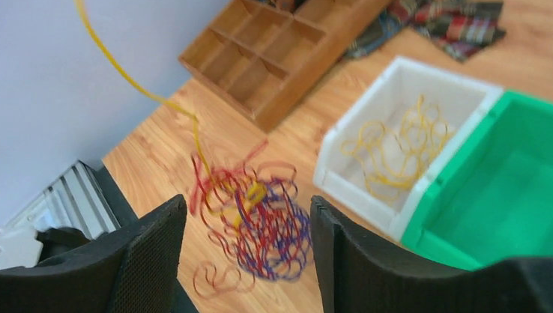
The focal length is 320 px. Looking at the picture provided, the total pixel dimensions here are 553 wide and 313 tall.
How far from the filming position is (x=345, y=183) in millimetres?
369

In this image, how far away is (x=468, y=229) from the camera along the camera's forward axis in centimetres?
34.3

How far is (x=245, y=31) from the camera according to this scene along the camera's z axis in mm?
583

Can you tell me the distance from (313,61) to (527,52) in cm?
27.7

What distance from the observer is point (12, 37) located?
0.47m

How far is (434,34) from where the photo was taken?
49.3cm

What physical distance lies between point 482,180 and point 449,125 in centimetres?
8.0

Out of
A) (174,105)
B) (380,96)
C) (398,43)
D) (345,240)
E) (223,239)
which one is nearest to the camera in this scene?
(345,240)

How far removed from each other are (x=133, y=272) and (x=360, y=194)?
30.3 centimetres

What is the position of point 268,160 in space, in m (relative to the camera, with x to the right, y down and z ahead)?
(-0.013, 0.006, 0.478)

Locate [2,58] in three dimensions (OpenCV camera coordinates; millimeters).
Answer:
(-420, -150, 472)

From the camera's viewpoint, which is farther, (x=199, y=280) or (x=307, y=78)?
(x=307, y=78)

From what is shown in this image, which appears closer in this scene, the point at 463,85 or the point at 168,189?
the point at 463,85

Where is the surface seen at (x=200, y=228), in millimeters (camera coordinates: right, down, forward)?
(-109, 102, 453)

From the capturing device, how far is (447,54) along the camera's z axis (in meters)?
0.48

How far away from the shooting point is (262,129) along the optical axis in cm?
49.3

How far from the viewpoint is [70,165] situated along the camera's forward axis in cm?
62.3

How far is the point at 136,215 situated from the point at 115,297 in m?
0.48

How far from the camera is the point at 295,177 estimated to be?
44.7cm

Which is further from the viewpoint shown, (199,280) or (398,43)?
(398,43)

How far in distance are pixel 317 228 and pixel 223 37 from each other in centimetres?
54.3

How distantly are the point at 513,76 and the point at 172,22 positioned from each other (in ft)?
1.84

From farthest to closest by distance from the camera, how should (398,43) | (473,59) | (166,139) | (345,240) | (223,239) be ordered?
(166,139)
(398,43)
(473,59)
(223,239)
(345,240)
